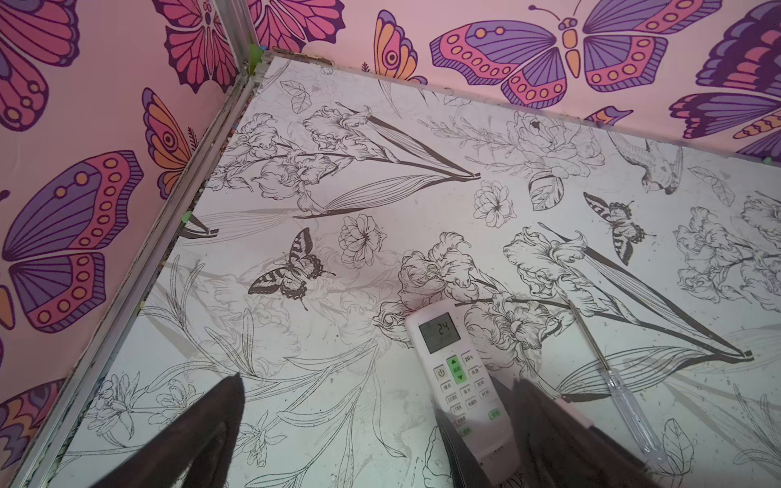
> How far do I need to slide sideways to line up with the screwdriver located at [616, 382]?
It's 240 millimeters to the right.
